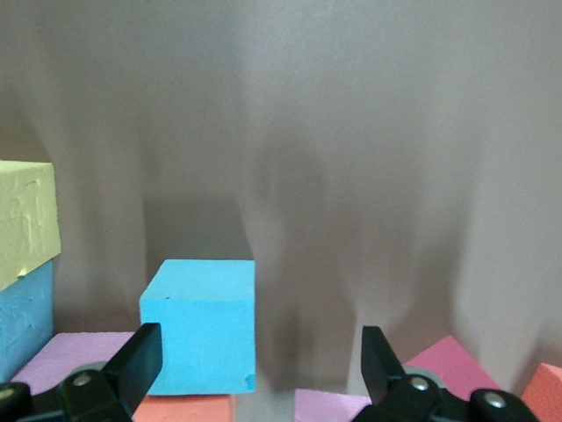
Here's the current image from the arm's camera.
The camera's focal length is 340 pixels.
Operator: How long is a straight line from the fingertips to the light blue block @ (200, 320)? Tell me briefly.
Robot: Approximately 3.4 centimetres.
